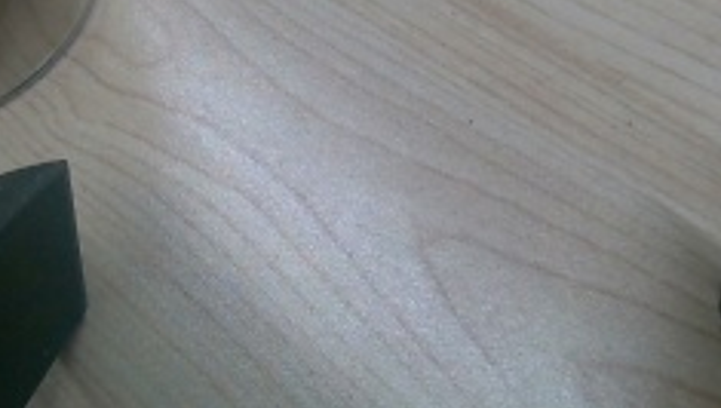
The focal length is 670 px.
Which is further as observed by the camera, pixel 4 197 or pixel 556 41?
pixel 556 41

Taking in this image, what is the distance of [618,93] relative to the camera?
9.9 cm

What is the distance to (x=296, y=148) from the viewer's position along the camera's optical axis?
95 mm

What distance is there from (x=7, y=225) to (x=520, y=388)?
2.35 inches

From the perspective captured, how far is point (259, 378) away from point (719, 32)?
0.283 feet

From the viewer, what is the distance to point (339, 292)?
87 millimetres

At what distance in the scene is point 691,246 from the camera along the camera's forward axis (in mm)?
90

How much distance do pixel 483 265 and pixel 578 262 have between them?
0.01 meters

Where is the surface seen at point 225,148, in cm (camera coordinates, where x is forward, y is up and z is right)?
(9.5, 0.8, -1.9)

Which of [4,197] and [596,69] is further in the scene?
[596,69]

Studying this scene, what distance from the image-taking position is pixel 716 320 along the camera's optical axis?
87 mm

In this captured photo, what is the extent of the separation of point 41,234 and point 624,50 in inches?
3.35

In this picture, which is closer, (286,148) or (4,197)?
(4,197)

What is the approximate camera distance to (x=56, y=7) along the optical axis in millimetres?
96

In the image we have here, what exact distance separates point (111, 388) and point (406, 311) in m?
0.04

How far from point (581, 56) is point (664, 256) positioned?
0.106ft

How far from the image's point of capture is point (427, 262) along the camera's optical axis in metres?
0.09

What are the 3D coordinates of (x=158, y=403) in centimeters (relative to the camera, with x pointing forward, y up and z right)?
(8.2, -2.4, -2.4)

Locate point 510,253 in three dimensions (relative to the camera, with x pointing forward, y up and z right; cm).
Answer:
(9.0, -0.6, 2.0)

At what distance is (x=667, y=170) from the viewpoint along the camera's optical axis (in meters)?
0.09

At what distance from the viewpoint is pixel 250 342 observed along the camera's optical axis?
0.278 feet
